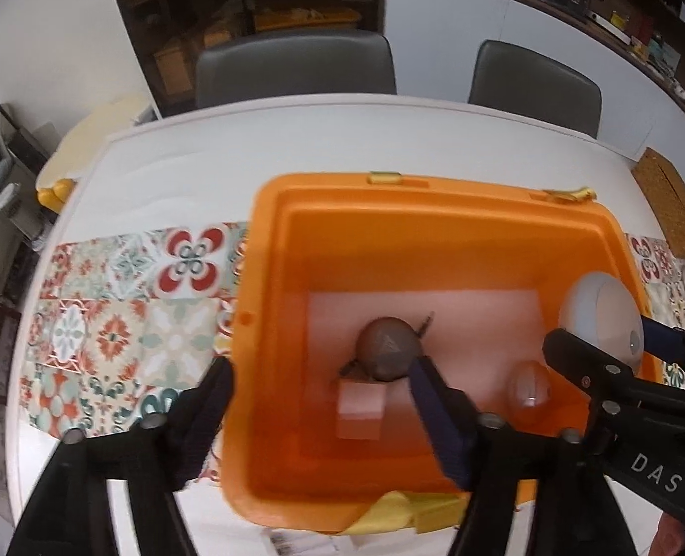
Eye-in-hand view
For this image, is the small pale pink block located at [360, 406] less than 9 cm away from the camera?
no

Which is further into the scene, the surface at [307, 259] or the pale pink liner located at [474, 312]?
the pale pink liner located at [474, 312]

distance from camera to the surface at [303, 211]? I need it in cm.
19.1 cm

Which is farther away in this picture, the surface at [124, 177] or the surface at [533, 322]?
the surface at [124, 177]

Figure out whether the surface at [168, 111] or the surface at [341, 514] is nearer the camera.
the surface at [341, 514]

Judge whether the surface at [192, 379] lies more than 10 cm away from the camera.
yes

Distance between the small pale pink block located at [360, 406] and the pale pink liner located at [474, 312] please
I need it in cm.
15.1 cm

